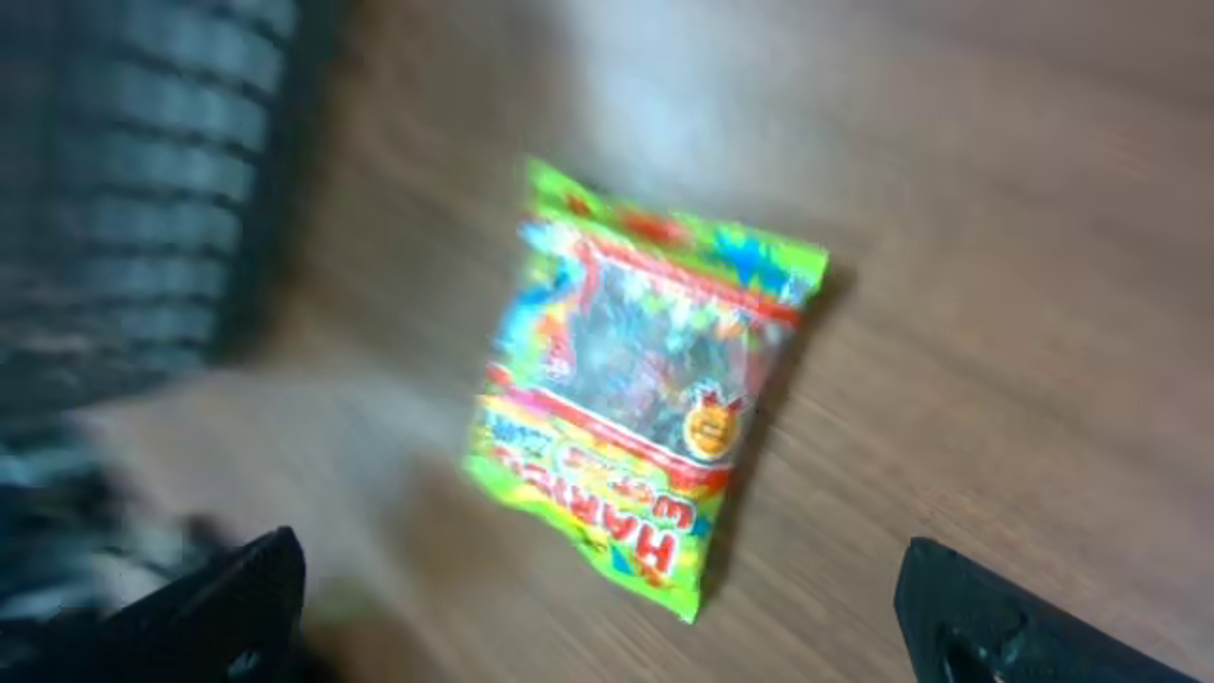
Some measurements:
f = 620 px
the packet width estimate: 12.5 centimetres
